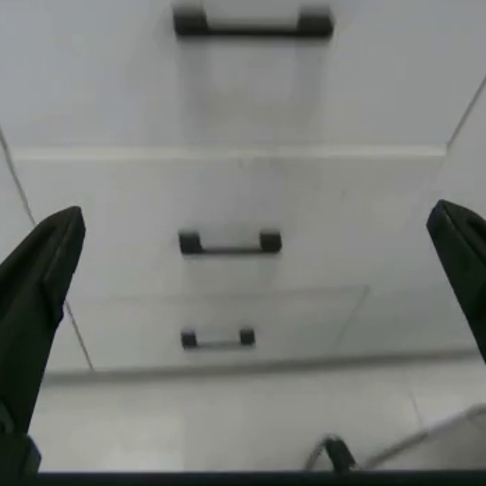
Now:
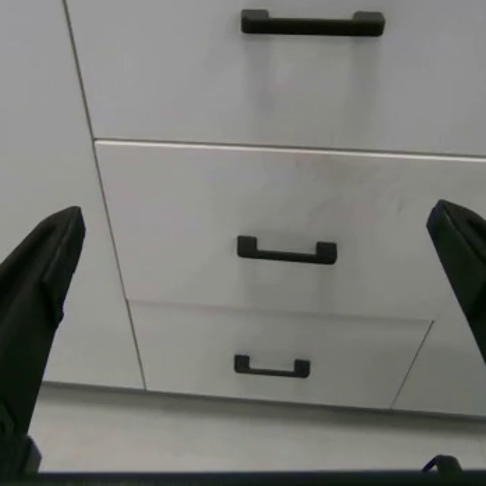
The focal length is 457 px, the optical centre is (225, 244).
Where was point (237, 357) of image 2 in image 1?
[184, 334]
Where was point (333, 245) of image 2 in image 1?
[277, 236]
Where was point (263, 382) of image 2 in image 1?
[210, 352]
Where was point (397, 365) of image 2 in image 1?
[335, 324]
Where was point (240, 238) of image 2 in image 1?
[181, 235]
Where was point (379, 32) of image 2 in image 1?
[326, 37]
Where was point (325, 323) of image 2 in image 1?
[268, 299]
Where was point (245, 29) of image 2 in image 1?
[179, 32]
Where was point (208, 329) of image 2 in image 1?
[153, 314]
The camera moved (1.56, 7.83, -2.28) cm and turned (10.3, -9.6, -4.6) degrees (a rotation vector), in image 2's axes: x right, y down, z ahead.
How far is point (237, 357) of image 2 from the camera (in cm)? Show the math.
Same point in image 1: (184, 334)
Lens distortion: small
Corrected for the turn = (184, 334) rotated by (-10.3, 9.6, 4.6) degrees = (250, 423)
Parallax in y = 423 - 357 = 66 px
Pixels from centre = 423 - 244 = 179 px
Depth = (focal length × move down - pixels from centre × move ahead) / parallax = (457 × 7.83 - 179 × (-2.28)) / 66 = (3578.31 - (-408.12)) / 66 = 3986.43 / 66 = 60.4 cm
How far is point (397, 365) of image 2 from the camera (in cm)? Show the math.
Same point in image 1: (335, 324)
Lens distortion: small
Corrected for the turn = (335, 324) rotated by (-10.3, 9.6, 4.6) degrees = (418, 433)
Parallax in y = 433 - 365 = 68 px
Pixels from centre = 433 - 244 = 189 px
Depth = (focal length × move down - pixels from centre × move ahead) / parallax = (457 × 7.83 - 189 × (-2.28)) / 68 = (3578.31 - (-430.92)) / 68 = 4009.23 / 68 = 59.0 cm
